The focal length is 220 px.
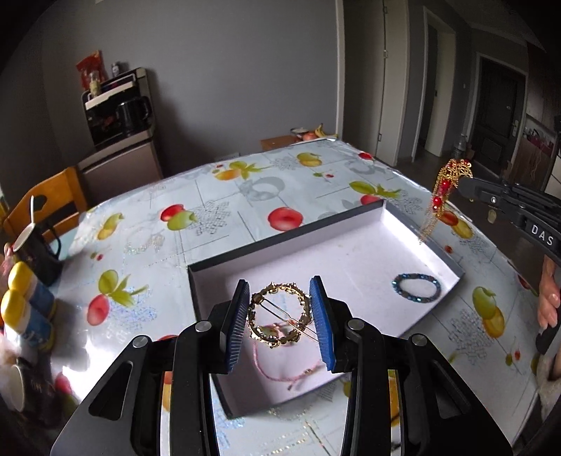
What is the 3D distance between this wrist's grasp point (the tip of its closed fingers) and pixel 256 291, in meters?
0.124

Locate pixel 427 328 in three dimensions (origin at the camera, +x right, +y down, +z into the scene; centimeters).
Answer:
(17.0, 11.2, 19.0)

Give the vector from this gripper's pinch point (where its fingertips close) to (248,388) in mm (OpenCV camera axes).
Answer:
(-30, 113, 33)

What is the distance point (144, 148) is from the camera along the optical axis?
0.770m

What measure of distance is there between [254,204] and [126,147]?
80.8cm

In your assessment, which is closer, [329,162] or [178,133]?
[329,162]

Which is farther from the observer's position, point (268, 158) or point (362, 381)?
point (268, 158)

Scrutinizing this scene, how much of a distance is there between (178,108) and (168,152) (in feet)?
0.905

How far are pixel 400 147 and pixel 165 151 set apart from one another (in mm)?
2303

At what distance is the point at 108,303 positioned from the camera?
0.229 m

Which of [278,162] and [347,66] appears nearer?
[278,162]

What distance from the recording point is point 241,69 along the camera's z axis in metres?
1.008

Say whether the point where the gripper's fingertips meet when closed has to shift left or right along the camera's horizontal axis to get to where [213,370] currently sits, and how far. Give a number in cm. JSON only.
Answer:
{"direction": "left", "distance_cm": 2.4}

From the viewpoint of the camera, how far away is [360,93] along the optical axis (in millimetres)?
1757

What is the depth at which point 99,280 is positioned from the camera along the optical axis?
0.845ft

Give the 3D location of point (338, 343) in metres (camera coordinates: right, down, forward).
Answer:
(0.021, 0.041, 0.071)

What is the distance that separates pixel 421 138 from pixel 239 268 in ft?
11.368

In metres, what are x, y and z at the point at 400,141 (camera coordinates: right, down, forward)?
(1.328, -1.000, 1.977)

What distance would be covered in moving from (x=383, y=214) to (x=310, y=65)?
4.549 feet

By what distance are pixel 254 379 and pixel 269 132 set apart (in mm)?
1442

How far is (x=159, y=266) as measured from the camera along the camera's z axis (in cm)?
28.2

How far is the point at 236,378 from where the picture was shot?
171 millimetres

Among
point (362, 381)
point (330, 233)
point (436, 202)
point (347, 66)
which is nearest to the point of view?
point (362, 381)

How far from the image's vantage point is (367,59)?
152.9 centimetres

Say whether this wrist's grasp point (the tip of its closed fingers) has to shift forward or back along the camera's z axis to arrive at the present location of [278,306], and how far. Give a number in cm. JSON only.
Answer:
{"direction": "forward", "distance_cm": 10.0}

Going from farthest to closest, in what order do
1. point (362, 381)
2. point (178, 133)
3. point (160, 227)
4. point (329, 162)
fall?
point (178, 133) > point (329, 162) > point (160, 227) > point (362, 381)

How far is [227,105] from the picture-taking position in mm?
1123
